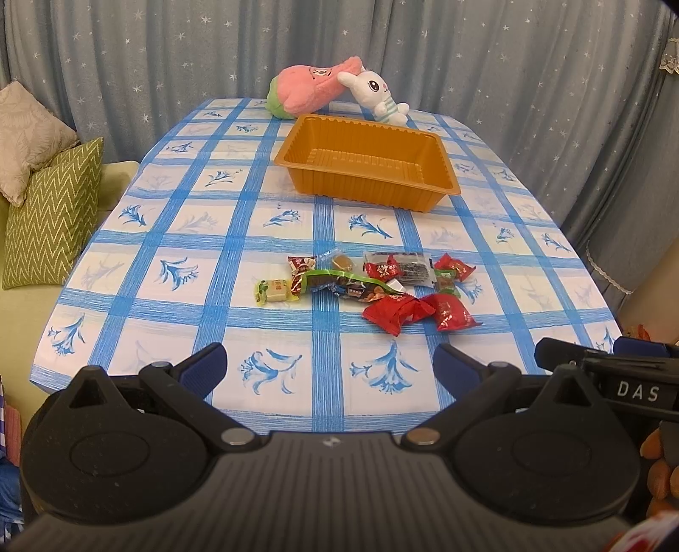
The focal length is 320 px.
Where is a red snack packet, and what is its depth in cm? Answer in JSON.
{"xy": [446, 263], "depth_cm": 39.3}
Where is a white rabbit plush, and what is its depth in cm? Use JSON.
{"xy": [368, 87], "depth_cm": 63.0}
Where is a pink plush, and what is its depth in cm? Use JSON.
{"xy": [302, 88], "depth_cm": 63.4}
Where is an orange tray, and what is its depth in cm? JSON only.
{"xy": [368, 161], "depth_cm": 57.7}
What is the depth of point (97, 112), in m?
0.83
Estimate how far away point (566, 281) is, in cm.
40.4
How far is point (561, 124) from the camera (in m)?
0.92
